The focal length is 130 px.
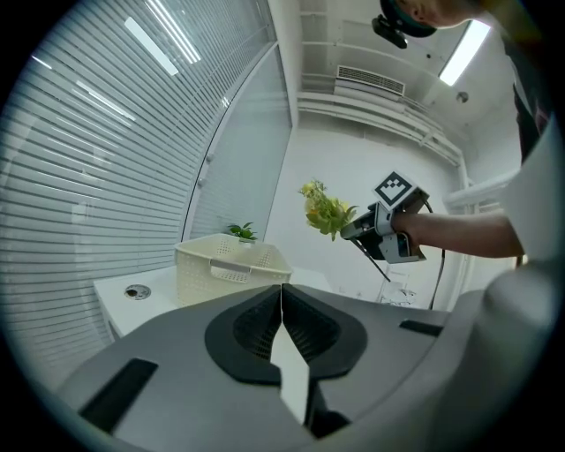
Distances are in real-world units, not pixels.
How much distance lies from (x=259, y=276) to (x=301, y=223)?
57.18 inches

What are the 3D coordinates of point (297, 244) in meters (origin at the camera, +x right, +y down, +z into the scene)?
(0.198, 0.263, 1.650)

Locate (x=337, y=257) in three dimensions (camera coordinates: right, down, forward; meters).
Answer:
(0.703, 0.434, 1.589)

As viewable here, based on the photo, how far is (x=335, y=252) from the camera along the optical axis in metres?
1.595

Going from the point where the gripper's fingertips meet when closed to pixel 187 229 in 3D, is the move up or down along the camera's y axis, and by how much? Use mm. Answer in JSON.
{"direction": "up", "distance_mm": 31}

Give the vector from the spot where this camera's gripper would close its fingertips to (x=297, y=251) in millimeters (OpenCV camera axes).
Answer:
(190, 299, 1537)

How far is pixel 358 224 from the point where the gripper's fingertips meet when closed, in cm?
22.4

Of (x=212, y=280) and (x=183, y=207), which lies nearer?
(x=212, y=280)

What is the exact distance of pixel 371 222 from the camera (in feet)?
0.785

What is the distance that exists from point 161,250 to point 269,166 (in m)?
1.074

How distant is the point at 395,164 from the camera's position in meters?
1.560

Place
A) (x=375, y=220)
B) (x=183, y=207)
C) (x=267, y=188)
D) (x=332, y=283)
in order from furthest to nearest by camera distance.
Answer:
1. (x=332, y=283)
2. (x=267, y=188)
3. (x=183, y=207)
4. (x=375, y=220)

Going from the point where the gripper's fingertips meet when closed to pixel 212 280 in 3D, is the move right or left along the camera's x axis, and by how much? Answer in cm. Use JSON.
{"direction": "left", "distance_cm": 14.0}

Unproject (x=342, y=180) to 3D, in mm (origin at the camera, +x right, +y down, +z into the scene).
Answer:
(800, -572, 1649)

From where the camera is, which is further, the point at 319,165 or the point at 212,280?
the point at 319,165

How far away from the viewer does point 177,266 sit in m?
0.214

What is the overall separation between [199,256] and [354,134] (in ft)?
7.971

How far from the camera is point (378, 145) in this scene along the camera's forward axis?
5.338ft

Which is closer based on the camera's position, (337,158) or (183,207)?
(183,207)

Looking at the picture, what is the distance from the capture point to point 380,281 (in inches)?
58.24

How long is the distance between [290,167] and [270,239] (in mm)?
992

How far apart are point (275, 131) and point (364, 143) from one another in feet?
4.795

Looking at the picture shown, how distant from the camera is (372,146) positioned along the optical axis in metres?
1.640

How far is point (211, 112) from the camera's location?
417mm

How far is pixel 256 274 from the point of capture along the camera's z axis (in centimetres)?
23.8

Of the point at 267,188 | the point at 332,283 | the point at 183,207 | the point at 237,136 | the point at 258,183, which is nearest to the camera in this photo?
the point at 183,207

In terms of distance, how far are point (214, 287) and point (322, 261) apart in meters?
1.568
